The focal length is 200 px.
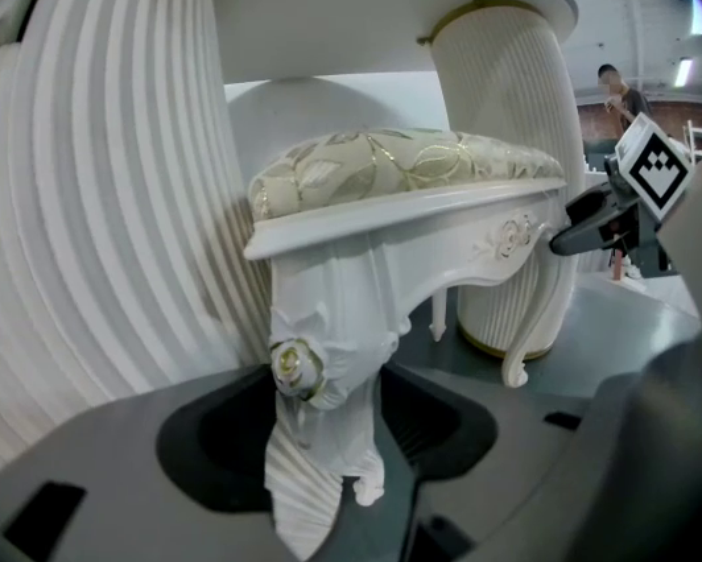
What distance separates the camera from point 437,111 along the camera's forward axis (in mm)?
516

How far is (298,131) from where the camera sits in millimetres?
423

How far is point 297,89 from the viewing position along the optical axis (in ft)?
1.197

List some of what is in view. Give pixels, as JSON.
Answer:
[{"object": "cream floral cushion", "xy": [408, 169]}]

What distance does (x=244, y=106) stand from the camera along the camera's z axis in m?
0.333

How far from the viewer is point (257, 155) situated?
15.78 inches

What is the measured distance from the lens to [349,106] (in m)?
0.431
